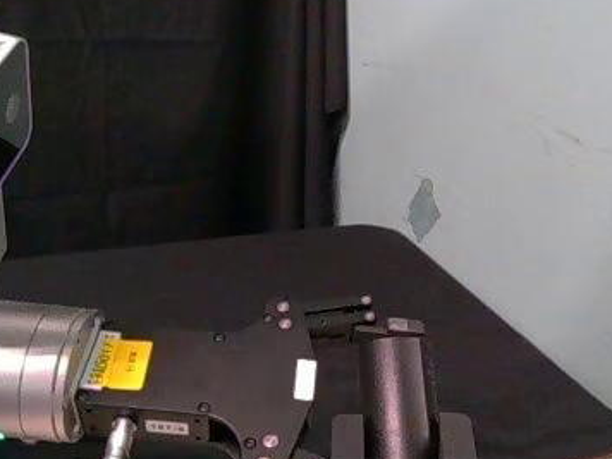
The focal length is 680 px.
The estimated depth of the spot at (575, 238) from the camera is 52 cm.
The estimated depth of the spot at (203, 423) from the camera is 29 cm.
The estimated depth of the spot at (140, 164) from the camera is 95 cm.
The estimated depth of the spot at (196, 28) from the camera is 91 cm.
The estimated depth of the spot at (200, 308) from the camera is 64 cm.
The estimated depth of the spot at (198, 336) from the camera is 31 cm.
